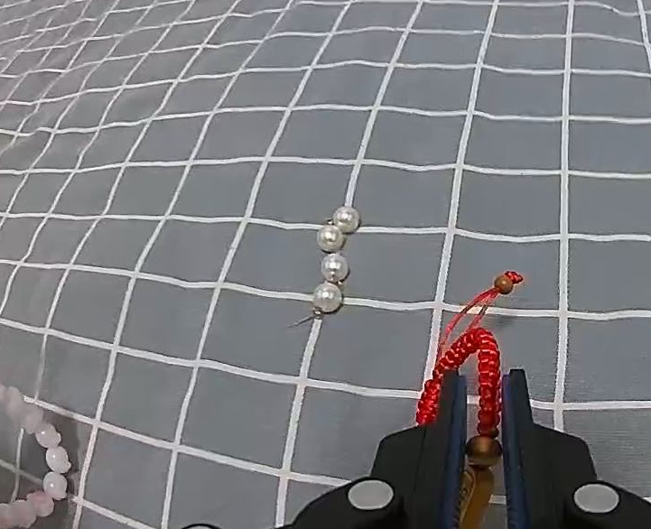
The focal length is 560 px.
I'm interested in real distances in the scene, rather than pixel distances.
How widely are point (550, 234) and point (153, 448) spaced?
0.193 metres

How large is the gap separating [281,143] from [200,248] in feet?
0.231

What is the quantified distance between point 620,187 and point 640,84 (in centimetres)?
7.9

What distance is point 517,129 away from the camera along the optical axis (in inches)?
10.15

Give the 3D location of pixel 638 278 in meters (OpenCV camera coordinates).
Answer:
(0.125, 0.006, 0.199)

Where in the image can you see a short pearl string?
(332,265)

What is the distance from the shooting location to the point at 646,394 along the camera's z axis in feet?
0.570

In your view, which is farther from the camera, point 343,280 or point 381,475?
point 343,280

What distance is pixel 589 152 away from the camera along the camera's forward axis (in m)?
0.239

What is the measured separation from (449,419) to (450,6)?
0.305 metres

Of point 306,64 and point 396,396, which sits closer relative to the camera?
point 396,396

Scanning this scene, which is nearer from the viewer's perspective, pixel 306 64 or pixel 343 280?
pixel 343 280

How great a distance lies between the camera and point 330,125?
11.38 inches

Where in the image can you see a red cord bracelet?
[488,356]

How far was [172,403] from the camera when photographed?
228 mm

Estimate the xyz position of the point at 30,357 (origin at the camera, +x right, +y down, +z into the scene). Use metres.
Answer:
(-0.161, 0.047, 0.265)

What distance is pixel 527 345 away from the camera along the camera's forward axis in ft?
0.651

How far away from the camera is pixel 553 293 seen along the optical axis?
0.206 metres

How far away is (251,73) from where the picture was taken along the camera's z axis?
1.099ft
